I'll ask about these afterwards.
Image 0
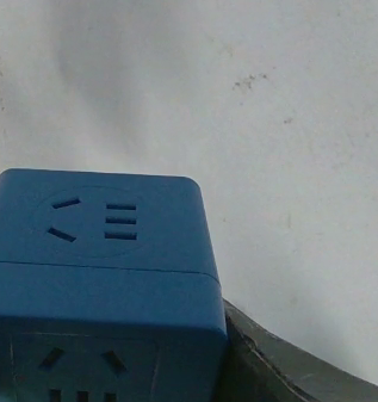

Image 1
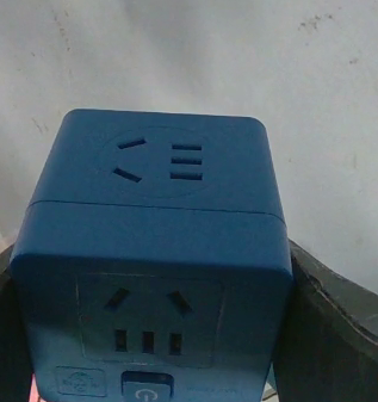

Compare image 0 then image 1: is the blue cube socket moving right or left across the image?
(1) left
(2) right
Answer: (2) right
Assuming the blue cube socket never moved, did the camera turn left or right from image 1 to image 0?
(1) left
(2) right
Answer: (2) right
